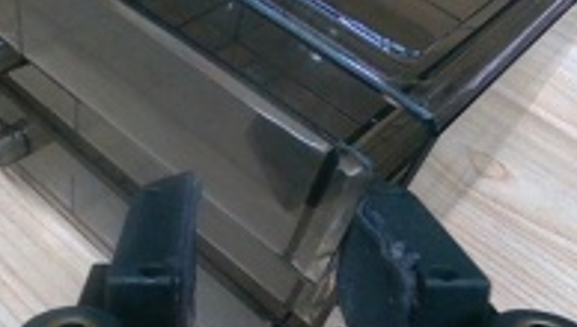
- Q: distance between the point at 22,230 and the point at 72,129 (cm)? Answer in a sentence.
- A straight line from the point at 22,230 to the point at 72,129 would be 4.4 cm long.
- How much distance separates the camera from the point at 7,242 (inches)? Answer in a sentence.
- The distance from the camera to the point at 7,242 is 7.1 in.
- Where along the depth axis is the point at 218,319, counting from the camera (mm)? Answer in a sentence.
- The point at 218,319 sits 159 mm from the camera.
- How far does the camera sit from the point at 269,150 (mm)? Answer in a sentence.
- The camera is separated from the point at 269,150 by 91 mm.
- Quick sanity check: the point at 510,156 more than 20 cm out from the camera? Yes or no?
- Yes
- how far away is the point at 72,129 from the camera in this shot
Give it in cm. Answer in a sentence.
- From where the picture was taken, the point at 72,129 is about 16.1 cm away.
